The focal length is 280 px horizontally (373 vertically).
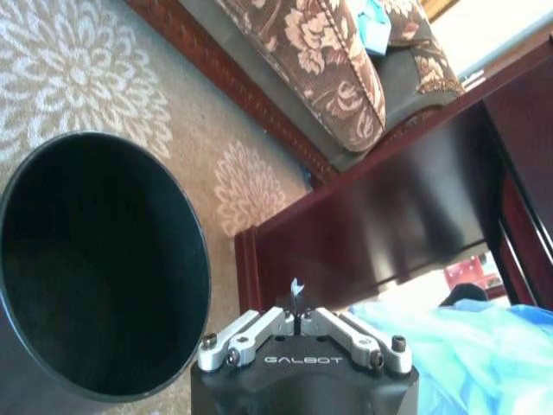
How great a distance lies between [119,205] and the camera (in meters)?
0.421

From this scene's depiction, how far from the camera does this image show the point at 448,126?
23.82 inches

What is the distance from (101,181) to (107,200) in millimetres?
33

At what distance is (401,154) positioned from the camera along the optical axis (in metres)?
0.641

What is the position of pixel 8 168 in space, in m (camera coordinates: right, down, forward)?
(-0.444, -0.053, 0.459)

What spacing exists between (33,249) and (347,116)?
2.910 ft

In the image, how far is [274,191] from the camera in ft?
3.705

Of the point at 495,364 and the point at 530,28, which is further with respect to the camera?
the point at 530,28

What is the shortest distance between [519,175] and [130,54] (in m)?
0.896

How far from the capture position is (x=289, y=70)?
78.6 centimetres

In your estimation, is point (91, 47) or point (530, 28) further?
point (530, 28)

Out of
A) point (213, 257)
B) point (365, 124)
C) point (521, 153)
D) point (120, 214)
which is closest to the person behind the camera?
point (120, 214)

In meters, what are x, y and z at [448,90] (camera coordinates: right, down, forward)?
(0.721, -0.388, 1.199)

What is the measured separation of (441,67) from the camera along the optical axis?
3.967 feet

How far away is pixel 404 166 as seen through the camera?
26.70 inches

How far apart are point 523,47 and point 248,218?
7.853ft

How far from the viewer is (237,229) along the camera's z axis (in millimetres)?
874

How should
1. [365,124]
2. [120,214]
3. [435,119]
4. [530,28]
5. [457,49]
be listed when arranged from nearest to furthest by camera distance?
[120,214]
[435,119]
[365,124]
[530,28]
[457,49]

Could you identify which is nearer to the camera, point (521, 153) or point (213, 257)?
point (521, 153)

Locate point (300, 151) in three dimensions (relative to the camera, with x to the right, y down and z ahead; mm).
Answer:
(86, -187, 1188)

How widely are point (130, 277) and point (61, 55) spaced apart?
39.8 cm

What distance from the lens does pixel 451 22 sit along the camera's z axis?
8.339 ft

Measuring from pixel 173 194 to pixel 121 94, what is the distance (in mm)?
402
